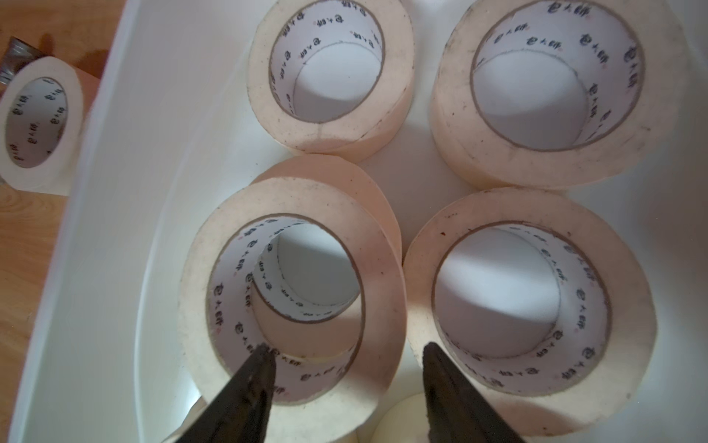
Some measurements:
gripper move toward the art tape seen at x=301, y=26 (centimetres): 3.6 to the left; 12.3 up; 16.0 forward
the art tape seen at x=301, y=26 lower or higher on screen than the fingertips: higher
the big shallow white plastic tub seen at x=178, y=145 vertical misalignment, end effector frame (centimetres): 5.0 up
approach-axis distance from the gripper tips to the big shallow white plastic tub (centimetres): 12.1
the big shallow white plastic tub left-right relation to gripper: left
